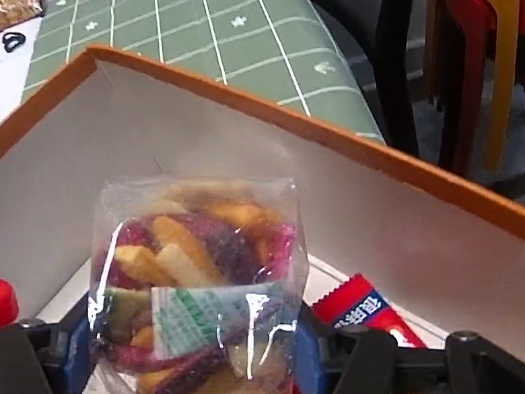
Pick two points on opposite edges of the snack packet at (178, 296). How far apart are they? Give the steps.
True size ≈ 5.4 cm
Opposite edges: (90, 295), (301, 298)
Apparent size = √((301 - 90)² + (298 - 295)²) = 211 px
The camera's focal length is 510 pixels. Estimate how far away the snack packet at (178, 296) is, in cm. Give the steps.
Depth = focal length × true size / apparent size = 510 × 5.4 / 211 = 13.1 cm
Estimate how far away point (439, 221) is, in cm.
15.3
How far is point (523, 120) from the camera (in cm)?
107.2
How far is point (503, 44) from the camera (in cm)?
69.3
